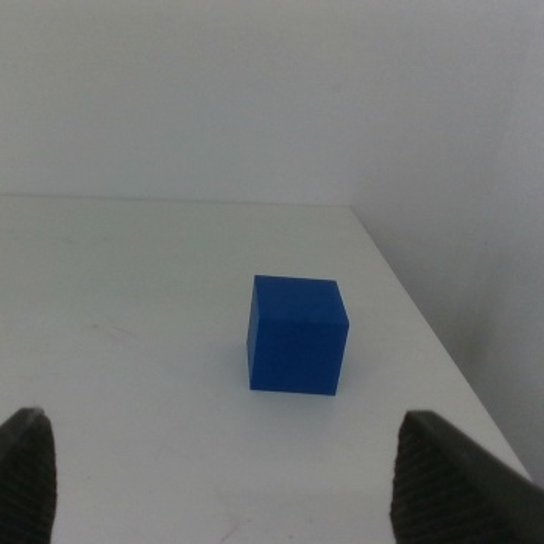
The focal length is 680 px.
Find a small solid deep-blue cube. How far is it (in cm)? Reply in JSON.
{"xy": [299, 318], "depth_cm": 37.0}
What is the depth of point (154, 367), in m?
0.410
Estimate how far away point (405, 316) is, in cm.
48.2
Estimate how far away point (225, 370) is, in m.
0.411
